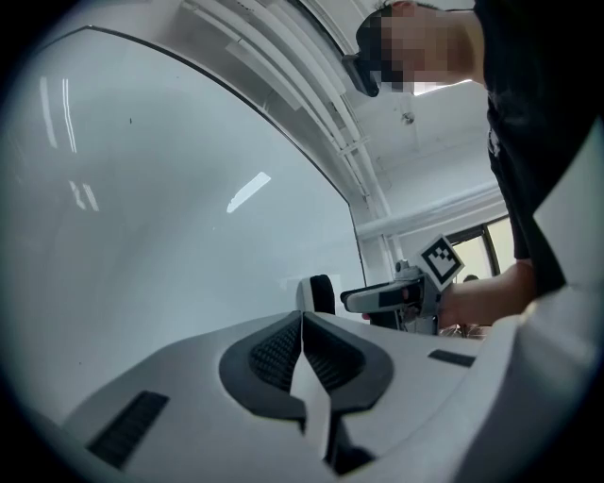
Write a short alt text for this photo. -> A gripper's view of a whiteboard with a person holding a second device beside it.
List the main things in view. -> Whiteboard, gripper jaws, person, handheld device with a square marker, ceiling pipes
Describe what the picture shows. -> A fisheye view over a gripper's dark jaws shows a large whiteboard on the left and a person in a dark shirt on the right, holding a device with a black-and-white square marker.
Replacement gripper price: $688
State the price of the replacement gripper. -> $688
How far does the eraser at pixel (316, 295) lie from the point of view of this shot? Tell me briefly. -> From the viewpoint of this photo, the eraser at pixel (316, 295) is 227 mm away.
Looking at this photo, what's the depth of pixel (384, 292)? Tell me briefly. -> From the viewpoint of this photo, pixel (384, 292) is 176 mm away.
